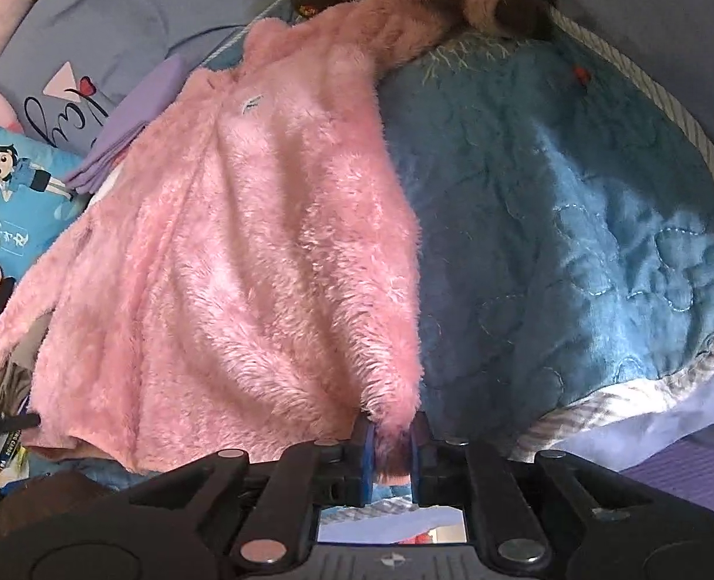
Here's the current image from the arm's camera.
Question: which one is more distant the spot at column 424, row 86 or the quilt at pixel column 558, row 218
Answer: spot at column 424, row 86

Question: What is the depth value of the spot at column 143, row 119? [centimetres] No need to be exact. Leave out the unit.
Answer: 55

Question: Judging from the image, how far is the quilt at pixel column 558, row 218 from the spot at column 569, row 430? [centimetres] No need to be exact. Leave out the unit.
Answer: 8

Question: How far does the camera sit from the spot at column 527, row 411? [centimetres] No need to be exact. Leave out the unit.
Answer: 13

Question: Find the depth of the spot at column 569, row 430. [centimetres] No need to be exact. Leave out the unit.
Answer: 11

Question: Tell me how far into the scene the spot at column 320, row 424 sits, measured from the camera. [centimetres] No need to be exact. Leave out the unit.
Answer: 15

